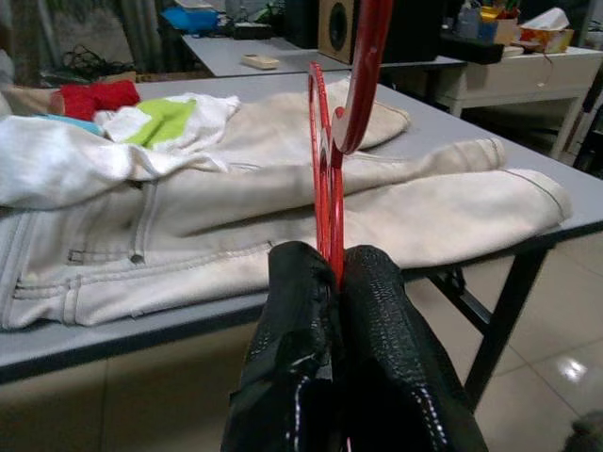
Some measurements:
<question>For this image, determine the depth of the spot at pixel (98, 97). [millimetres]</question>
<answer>570</answer>
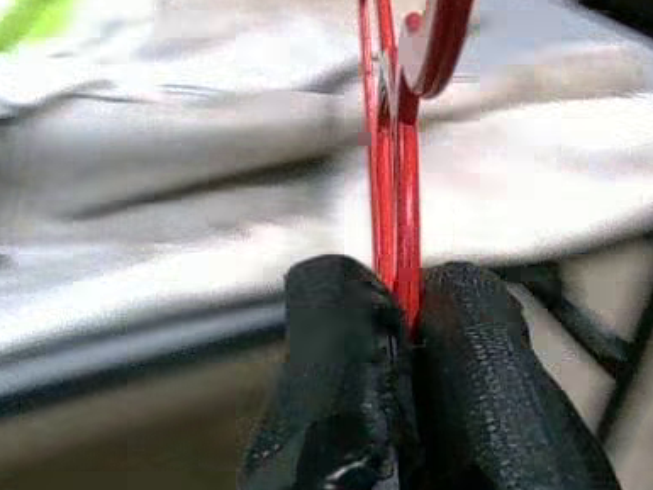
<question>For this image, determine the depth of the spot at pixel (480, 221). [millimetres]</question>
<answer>313</answer>
